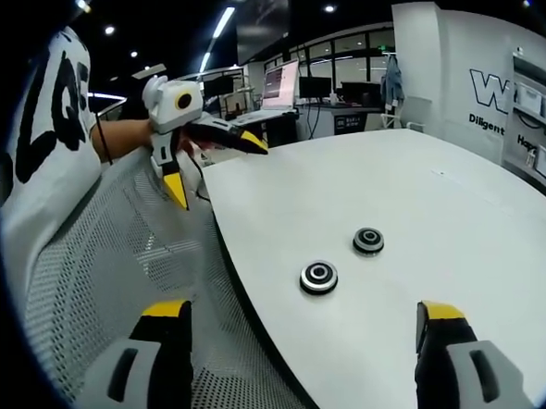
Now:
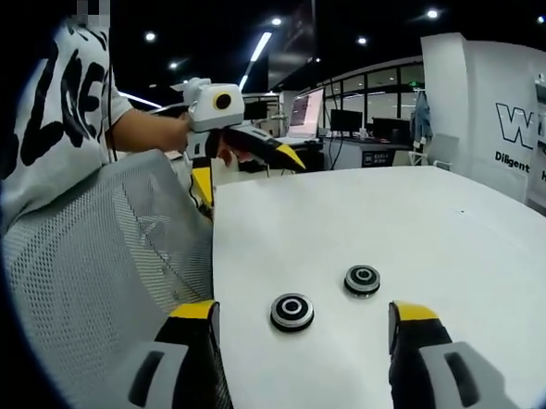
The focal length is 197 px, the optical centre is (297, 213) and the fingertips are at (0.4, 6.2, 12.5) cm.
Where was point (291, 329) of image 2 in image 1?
[321, 292]
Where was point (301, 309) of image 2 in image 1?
[327, 274]
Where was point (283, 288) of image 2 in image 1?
[302, 255]
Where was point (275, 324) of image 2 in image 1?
[305, 289]
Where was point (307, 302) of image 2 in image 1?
[331, 266]
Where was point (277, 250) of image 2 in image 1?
[284, 222]
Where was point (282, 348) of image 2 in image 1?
[316, 311]
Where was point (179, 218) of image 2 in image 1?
[177, 210]
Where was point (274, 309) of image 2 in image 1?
[303, 276]
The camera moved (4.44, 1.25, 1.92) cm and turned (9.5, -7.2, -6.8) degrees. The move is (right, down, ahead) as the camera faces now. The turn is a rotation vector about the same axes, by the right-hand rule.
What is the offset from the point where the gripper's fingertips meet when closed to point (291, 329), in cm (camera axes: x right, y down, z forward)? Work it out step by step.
In image 1: (321, 292)
Lens distortion: large, but it has little effect on this depth
Corrected for the turn = (321, 292) rotated by (-9.5, 7.2, 6.8) degrees = (337, 340)
Shift in x = 337 - 291 = 46 px
Pixels from centre = 337 - 297 = 40 px
Depth = (focal length × move right - pixels from centre × move ahead) / shift = (197 × 4.44 - 40 × 1.92) / 46 = (874.68 - 76.8) / 46 = 797.88 / 46 = 17.3 cm
Right of the camera ≈ -0.5 cm
Down from the camera ≈ 11.6 cm
From the fingertips = (right, down, depth) - fingertips = (-0.5, 11.6, 17.3) - (0.4, 6.2, 12.5) = (-0.9, 5.4, 4.8) cm
Between the fingers? no
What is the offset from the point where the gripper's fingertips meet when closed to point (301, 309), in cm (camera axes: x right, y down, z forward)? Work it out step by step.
In image 1: (327, 274)
Lens distortion: small
Corrected for the turn = (327, 274) rotated by (-9.5, 7.2, 6.8) degrees = (346, 319)
Shift in x = 346 - 301 = 45 px
Pixels from centre = 346 - 297 = 49 px
Depth = (focal length × move right - pixels from centre × move ahead) / shift = (197 × 4.44 - 49 × 1.92) / 45 = (874.68 - 94.08) / 45 = 780.6 / 45 = 17.3 cm
Right of the camera ≈ 0.4 cm
Down from the camera ≈ 9.1 cm
From the fingertips = (right, down, depth) - fingertips = (0.4, 9.1, 17.3) - (0.4, 6.2, 12.5) = (0.0, 2.9, 4.8) cm
Between the fingers? no
